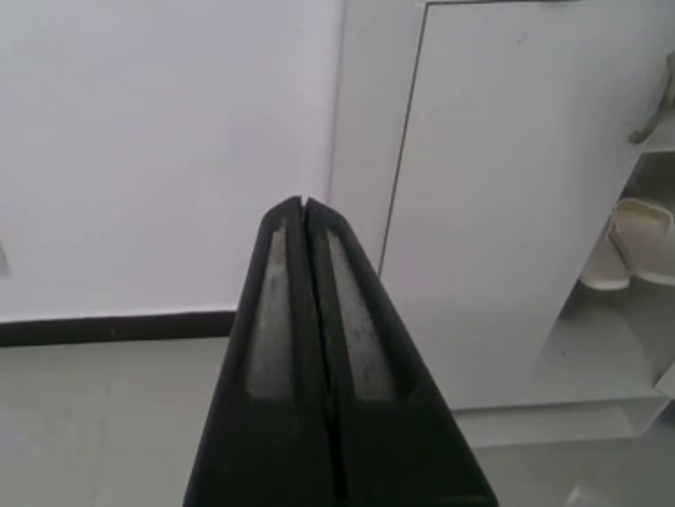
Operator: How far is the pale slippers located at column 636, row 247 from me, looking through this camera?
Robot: 96.0 cm
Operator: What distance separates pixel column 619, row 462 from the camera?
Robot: 115.7 cm
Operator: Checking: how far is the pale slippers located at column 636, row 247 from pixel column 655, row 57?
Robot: 44.2 cm
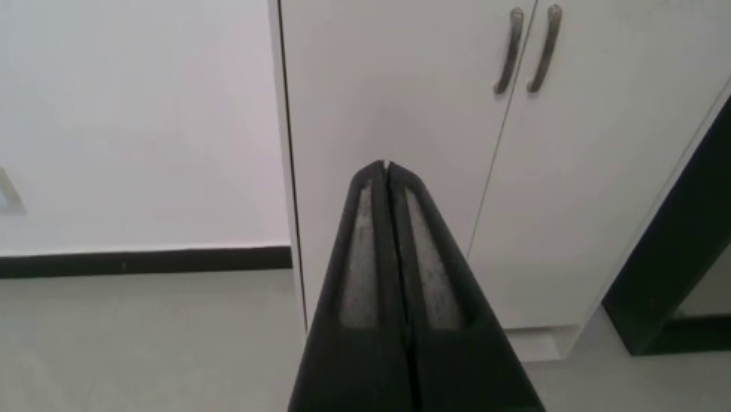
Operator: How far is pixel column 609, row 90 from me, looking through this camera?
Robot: 59.2 cm
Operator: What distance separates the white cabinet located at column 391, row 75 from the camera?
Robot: 53.3 cm
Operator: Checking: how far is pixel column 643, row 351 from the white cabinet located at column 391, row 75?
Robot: 90.8 cm
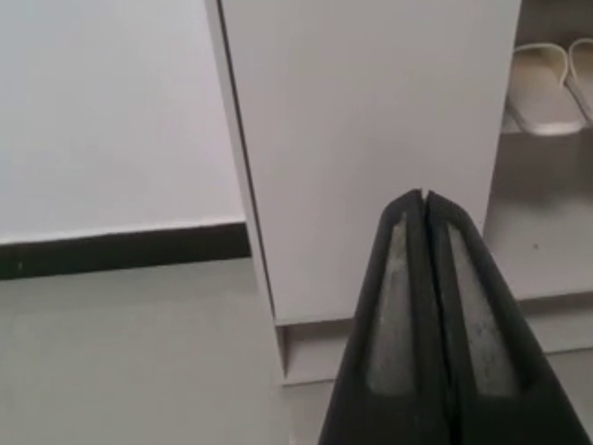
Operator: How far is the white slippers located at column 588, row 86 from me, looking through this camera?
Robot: 71.0 cm
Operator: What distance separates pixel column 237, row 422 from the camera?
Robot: 86.6 cm
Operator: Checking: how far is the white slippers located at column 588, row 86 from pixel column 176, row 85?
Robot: 56.1 cm
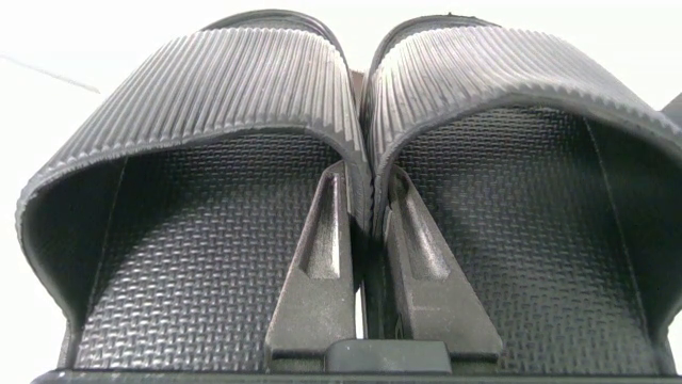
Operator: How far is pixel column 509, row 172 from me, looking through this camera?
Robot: 12.2 cm
